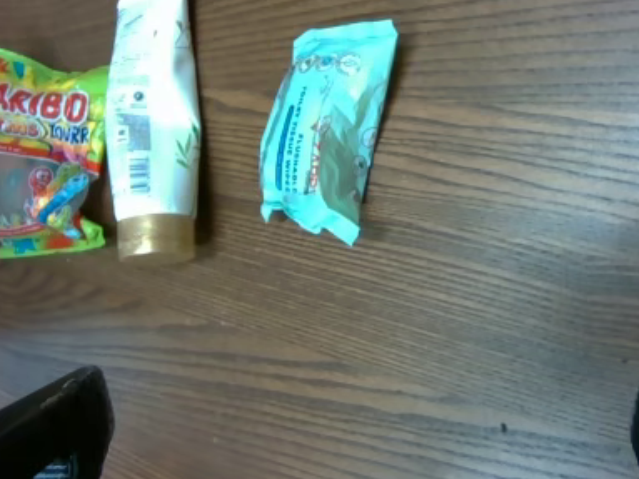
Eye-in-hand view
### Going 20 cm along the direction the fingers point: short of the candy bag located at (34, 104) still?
Yes.

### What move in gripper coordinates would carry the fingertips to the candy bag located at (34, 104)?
Left: 27.0 cm / down: 3.8 cm / forward: 34.9 cm.

